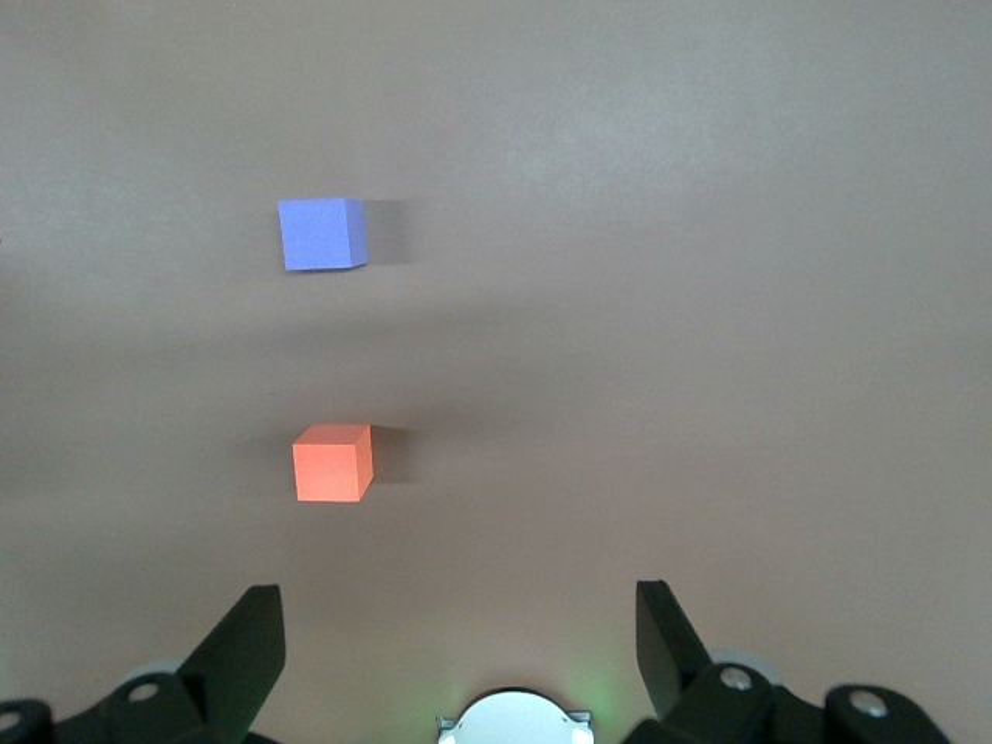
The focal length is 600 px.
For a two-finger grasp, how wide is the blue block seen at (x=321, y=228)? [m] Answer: 0.073 meters
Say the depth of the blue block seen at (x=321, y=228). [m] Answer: 0.520 meters
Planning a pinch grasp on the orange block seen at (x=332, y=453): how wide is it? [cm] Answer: 7.5 centimeters
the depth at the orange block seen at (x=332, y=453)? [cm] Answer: 58.0 centimeters
